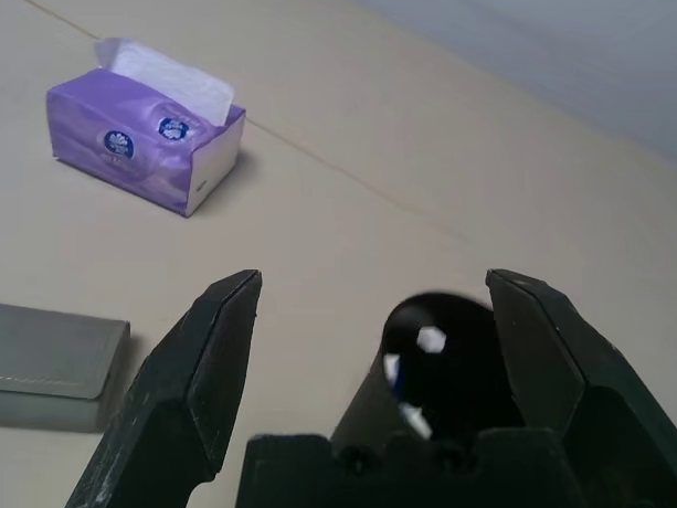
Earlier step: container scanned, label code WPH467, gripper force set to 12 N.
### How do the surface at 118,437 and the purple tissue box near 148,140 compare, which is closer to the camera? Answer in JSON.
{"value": "surface at 118,437"}

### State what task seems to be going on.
The gripper seems to be picking up, or placing something in, the black container, though the exact goal isn't clear.

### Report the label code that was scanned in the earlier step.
The scanned label code was WPH467.

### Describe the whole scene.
A dark gripper is seen over a pale, beige surface, with a black open container between its fingers that has some white and blue bits visible inside. A purple pack of tissues with a white tissue sticking out is at the upper left, and a grey case with a flap is at the left edge.

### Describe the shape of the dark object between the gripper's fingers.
It is roughly cylindrical, with a round open top.

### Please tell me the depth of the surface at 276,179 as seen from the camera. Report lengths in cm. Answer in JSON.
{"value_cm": 42.3}

